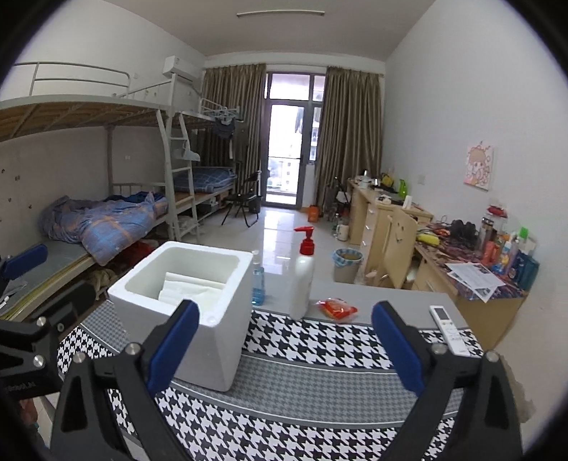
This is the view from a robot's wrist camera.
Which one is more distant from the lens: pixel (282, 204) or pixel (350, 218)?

Pixel (282, 204)

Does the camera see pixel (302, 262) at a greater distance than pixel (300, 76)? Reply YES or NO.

NO

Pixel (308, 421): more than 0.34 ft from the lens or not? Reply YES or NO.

YES

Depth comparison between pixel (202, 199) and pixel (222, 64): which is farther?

Pixel (222, 64)

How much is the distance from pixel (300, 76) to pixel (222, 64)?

Approximately 5.1 ft

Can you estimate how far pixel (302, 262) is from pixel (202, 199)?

Approximately 8.6 ft

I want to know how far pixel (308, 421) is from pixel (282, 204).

Approximately 13.1 ft

